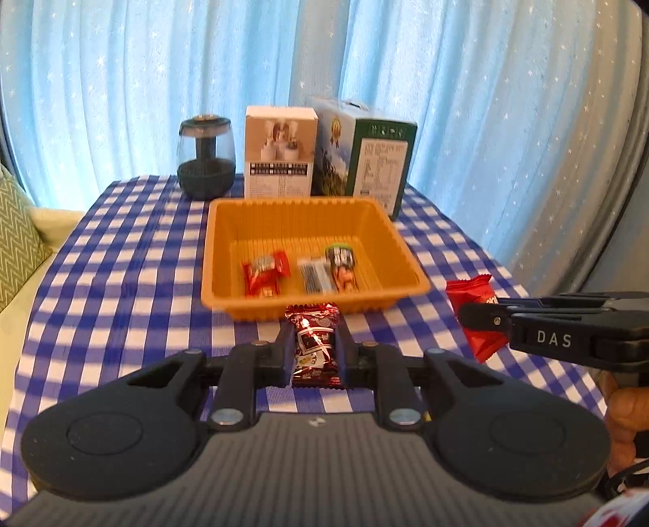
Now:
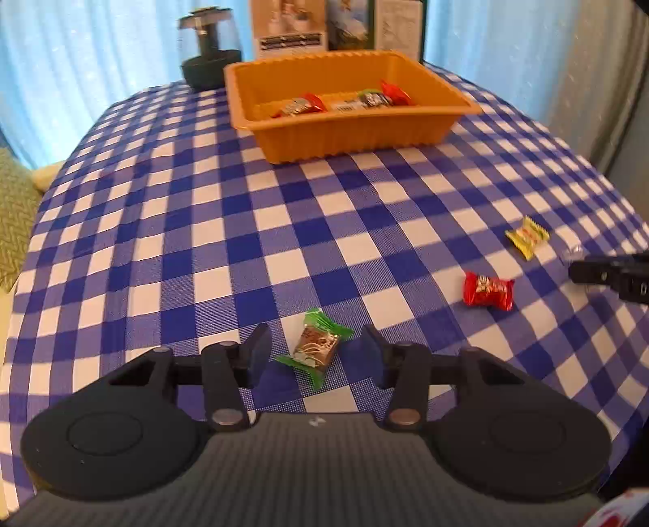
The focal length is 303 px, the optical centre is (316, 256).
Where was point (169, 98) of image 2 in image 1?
[163, 199]
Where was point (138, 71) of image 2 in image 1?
[143, 143]
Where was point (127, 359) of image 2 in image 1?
hidden
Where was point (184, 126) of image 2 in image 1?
[170, 248]
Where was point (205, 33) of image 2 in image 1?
[203, 144]
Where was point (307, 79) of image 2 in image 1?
[283, 223]
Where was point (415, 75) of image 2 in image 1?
[381, 234]
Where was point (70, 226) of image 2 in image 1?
[66, 327]
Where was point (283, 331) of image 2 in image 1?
hidden
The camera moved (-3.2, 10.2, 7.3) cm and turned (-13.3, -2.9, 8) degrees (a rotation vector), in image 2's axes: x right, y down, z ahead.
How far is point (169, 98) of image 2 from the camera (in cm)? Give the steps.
Match in image 1: (163, 199)
Lens distortion: too large to triangulate
Depth ~ 48.3 cm
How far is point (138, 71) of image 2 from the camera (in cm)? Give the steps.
Match in image 1: (143, 143)
Lens distortion: too large to triangulate
Depth ~ 67.9 cm
